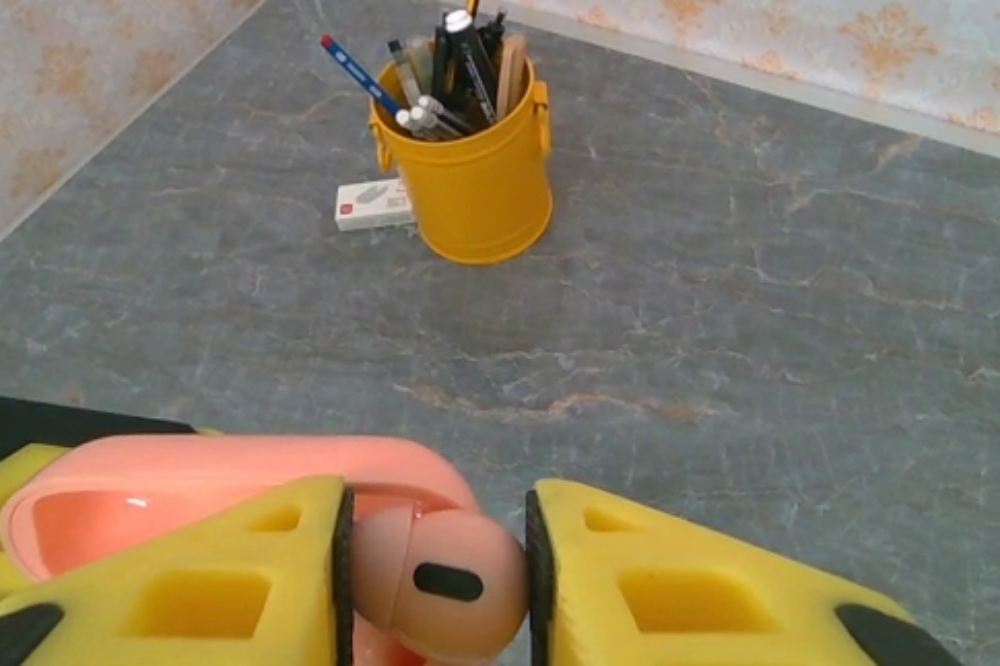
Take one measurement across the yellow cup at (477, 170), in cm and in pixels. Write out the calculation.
Real size ≈ 8.8 cm
Opposite edges: (407, 190), (548, 150)
Apparent size = √((548 - 407)² + (190 - 150)²) = 147 px
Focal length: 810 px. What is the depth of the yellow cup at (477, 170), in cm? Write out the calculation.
Depth = focal length × real size / apparent size = 810 × 8.8 / 147 = 48.5 cm
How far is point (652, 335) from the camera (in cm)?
46.7
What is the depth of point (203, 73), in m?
0.715
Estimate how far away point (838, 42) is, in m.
0.551
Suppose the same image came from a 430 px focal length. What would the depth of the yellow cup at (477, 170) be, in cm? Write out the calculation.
Depth = focal length × real size / apparent size = 430 × 8.8 / 147 = 25.7 cm
